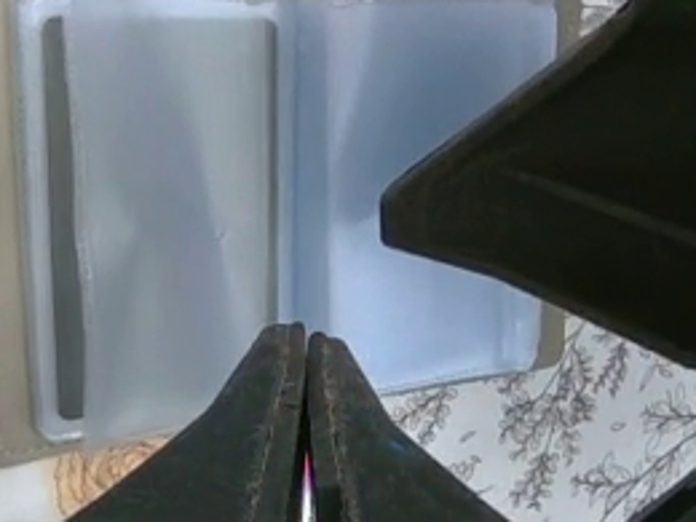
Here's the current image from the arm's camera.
- the point at (603, 255) camera depth: 20 cm
- lens-to-point at (515, 389) distance: 30 cm
- viewer distance to the point at (600, 65): 18 cm
- camera range to the point at (153, 156): 23 cm
- depth order the point at (25, 111) vs the point at (651, 373) - farther: the point at (651, 373)
- camera depth of the point at (129, 499): 9 cm
